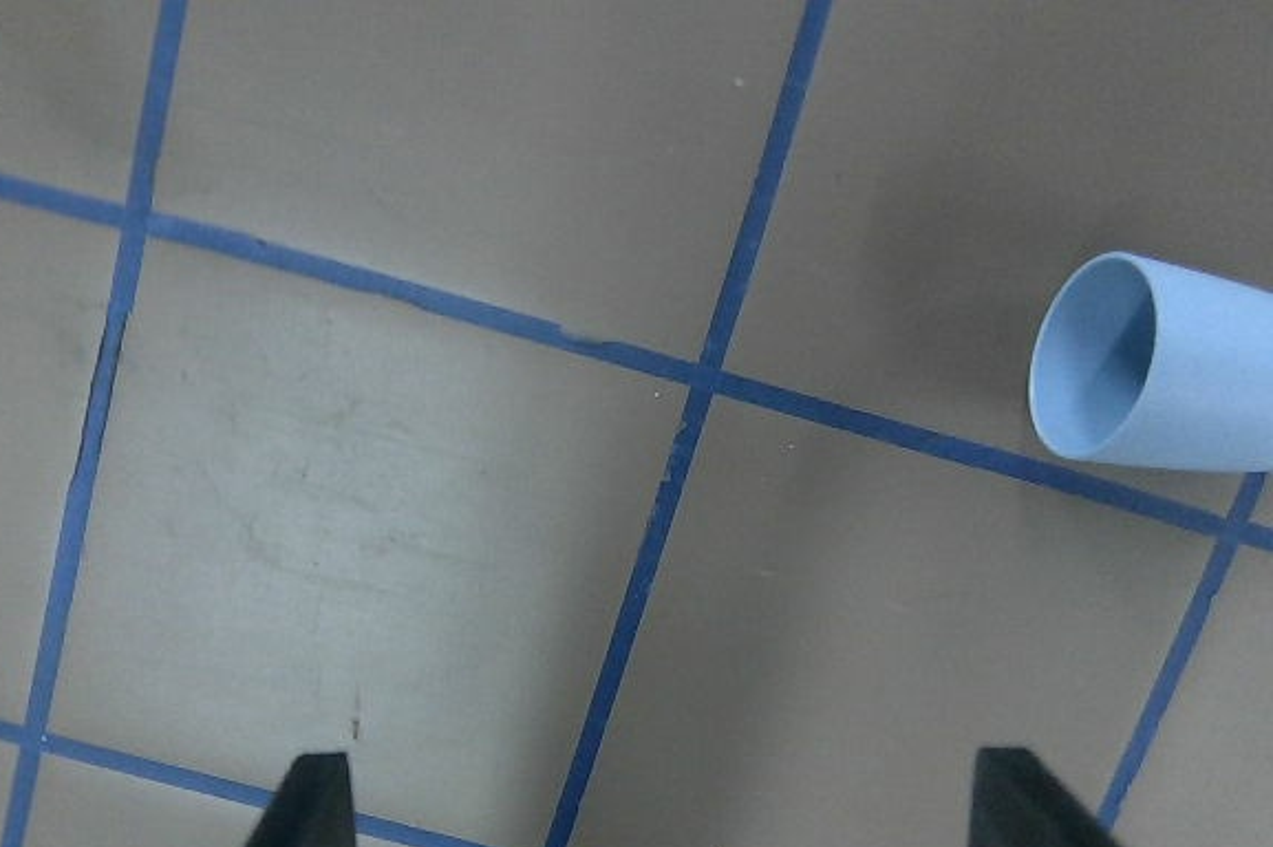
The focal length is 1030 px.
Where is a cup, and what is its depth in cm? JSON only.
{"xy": [1137, 329], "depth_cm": 41.4}
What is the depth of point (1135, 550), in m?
0.45
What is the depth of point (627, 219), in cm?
41.5
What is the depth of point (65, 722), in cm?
45.9
